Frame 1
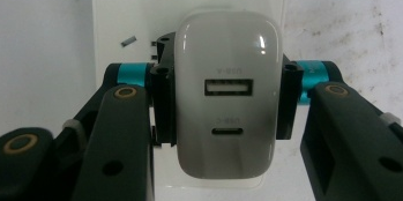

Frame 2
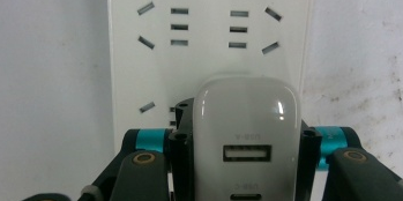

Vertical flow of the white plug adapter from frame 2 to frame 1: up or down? Up
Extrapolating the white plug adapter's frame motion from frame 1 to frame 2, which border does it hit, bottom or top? Bottom
